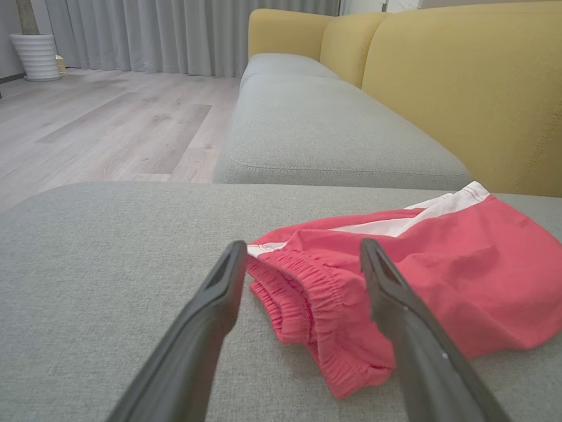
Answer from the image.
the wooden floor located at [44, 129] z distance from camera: 160.2 cm
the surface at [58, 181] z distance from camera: 112.4 cm
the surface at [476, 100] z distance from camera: 65.6 cm
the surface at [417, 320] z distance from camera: 6.8 cm
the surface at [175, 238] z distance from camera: 27.9 cm
